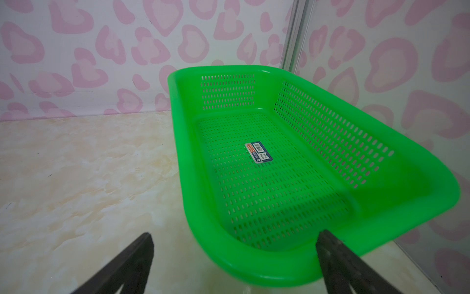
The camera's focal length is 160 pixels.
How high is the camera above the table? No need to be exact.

The lens's height over the table is 20 centimeters.

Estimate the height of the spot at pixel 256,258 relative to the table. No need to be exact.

Measured up from the table, the spot at pixel 256,258 is at 10 centimeters.

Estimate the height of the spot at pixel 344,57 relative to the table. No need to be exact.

The spot at pixel 344,57 is 14 centimeters above the table.

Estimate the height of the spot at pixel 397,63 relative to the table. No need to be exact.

The spot at pixel 397,63 is 16 centimeters above the table.

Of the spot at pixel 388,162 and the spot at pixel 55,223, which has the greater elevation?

Of the spot at pixel 388,162 and the spot at pixel 55,223, the spot at pixel 388,162 is higher.

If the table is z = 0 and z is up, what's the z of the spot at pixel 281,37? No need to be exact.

Measured up from the table, the spot at pixel 281,37 is at 15 centimeters.

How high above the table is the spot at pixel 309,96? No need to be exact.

Relative to the table, the height of the spot at pixel 309,96 is 9 centimeters.

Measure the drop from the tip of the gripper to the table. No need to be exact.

The fingertips are 10 centimeters off the table.

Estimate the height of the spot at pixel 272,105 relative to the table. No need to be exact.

The spot at pixel 272,105 is 4 centimeters above the table.

